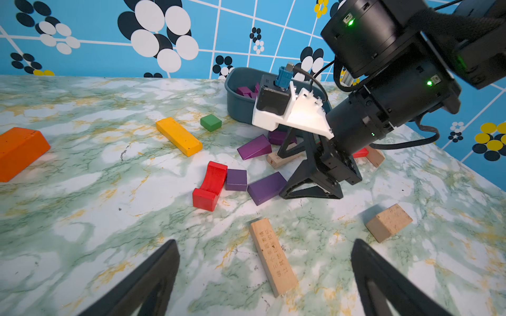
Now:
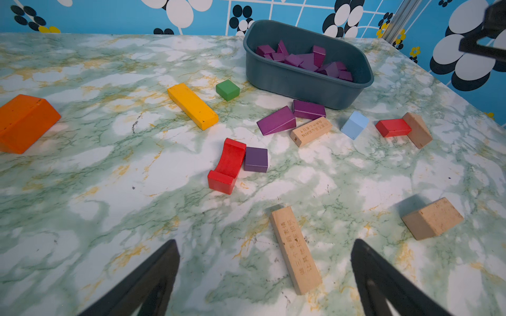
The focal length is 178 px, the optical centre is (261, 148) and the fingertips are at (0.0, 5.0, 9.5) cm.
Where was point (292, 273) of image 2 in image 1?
[270, 277]
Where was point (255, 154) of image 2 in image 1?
[236, 176]
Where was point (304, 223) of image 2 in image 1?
[280, 234]
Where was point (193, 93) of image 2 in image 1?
[179, 125]
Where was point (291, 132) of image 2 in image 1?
[267, 156]
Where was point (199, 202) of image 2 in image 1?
[183, 219]
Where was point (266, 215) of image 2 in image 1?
[246, 228]
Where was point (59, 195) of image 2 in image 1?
[43, 219]
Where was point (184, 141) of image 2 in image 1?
[170, 166]
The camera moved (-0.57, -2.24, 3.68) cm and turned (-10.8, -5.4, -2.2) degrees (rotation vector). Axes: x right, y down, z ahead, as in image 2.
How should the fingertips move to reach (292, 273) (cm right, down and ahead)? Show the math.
Match in image 1: (270, 277)
Lens distortion: small
Without the rotation = (270, 277) rotated by (10.8, 5.4, 2.2) degrees = (281, 233)
Parallax in y = 233 - 273 = -40 px
Pixels from centre = 233 - 148 = 85 px
Depth = (focal length · move down - pixels from centre · move ahead) / parallax = (178 · (-2.24) - 85 · 3.68) / (-40) = (-398.72 - 312.8) / (-40) = -711.52 / (-40) = 17.8 cm
Right of the camera ≈ 3.1 cm
Down from the camera ≈ 11.8 cm
Offset = (right, down, depth) - fingertips = (3.1, 11.8, 17.8) - (0.0, 5.0, 9.5) = (3.1, 6.8, 8.3) cm
Between the fingers? no
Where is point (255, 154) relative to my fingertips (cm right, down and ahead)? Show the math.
Match in image 1: (236, 176)
Lens distortion: small, but non-square pixels can throw off triangulation
Depth ≈ 24.3 cm
Right of the camera = (x - centre x) · depth / focal length = (255 - 261) · 24.3 / 178 = -0.8 cm
Down from the camera = (y - centre y) · depth / focal length = (154 - 148) · 24.3 / 178 = 0.8 cm
Offset = (right, down, depth) - fingertips = (-0.8, 0.8, 24.3) - (0.0, 5.0, 9.5) = (-0.8, -4.2, 14.8) cm
Between the fingers? no
